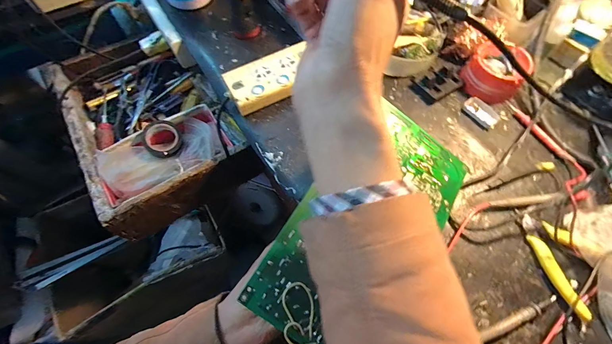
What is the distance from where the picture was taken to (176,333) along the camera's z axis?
305mm

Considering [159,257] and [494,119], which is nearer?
[494,119]

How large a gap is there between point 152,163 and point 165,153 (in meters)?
0.027

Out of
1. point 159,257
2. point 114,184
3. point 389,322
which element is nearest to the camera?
point 389,322

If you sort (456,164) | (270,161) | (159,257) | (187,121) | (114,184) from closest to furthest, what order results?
(456,164) → (270,161) → (114,184) → (187,121) → (159,257)

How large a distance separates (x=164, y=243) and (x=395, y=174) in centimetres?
97.9

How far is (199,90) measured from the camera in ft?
2.010

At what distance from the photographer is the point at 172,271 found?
2.565 ft

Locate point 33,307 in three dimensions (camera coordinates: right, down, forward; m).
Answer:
(-0.744, 0.371, 0.803)

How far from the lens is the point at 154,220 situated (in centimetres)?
50.9

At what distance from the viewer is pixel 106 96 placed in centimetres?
58.6

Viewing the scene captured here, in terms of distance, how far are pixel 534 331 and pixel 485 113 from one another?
288 millimetres

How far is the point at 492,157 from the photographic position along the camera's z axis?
0.410m

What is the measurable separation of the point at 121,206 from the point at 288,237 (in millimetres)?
315

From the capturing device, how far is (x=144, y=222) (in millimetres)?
497

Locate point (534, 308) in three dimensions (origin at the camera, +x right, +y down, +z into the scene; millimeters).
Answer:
(244, 147, 314)

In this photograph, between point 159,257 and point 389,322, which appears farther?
point 159,257

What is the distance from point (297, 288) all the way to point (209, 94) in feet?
1.470

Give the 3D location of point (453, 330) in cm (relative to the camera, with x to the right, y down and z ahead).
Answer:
(8.0, 8.6, 15.9)

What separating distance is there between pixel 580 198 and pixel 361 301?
0.395 meters

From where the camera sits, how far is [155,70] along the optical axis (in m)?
0.617

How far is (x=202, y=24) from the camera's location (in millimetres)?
550

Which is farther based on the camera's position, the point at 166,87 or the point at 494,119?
the point at 166,87
